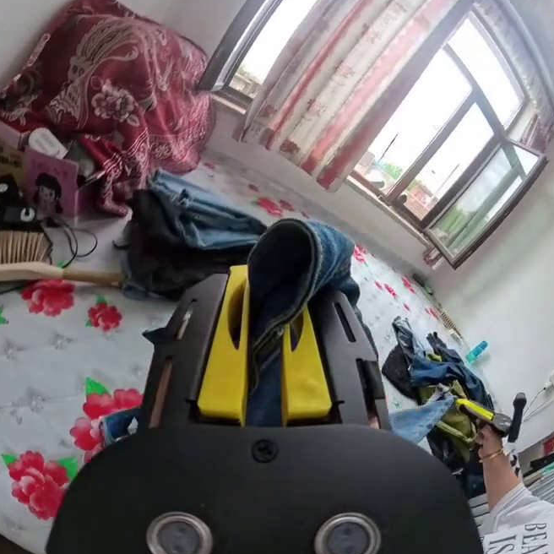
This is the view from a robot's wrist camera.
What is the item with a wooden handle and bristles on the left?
It is a brush.
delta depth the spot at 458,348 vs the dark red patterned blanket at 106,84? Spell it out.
one hundred thirty-seven centimetres
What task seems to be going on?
Sorting or folding clothes
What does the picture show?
A gripper with yellow jaws holds a piece of denim above a floral-covered bed with piles of clothes, near open windows, while a person's hand holds another yellow and black gripper on the right.
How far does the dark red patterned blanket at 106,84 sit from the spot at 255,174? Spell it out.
one hundred thirty-seven centimetres
